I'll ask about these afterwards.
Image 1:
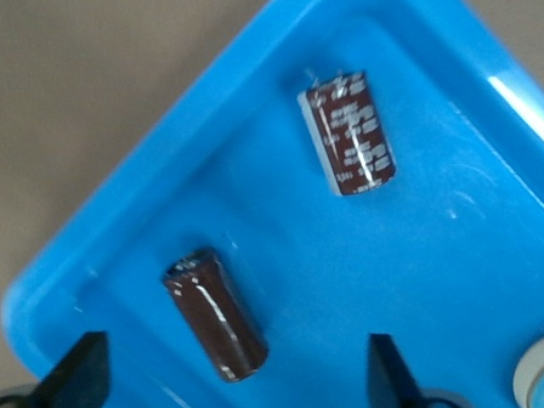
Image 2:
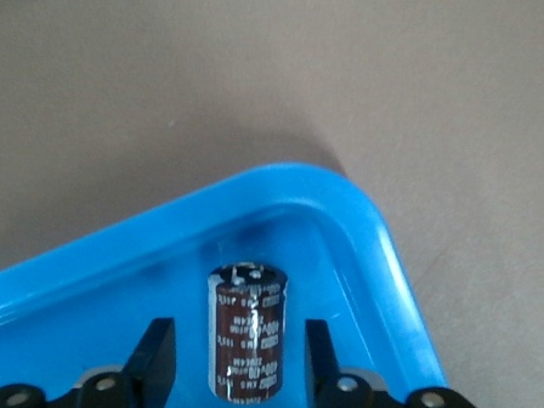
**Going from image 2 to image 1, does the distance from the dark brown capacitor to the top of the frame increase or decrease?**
decrease

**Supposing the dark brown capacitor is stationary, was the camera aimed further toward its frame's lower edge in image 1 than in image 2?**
yes

